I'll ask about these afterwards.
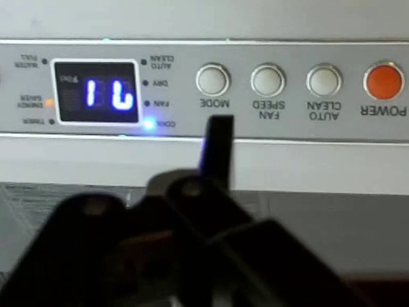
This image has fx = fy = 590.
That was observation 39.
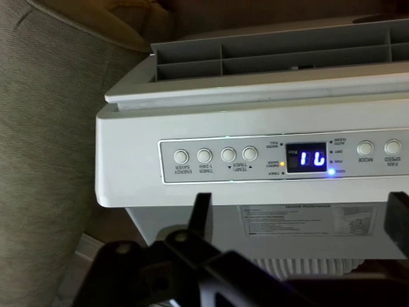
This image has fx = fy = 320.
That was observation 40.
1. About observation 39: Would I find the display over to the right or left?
left
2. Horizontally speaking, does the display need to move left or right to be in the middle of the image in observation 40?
left
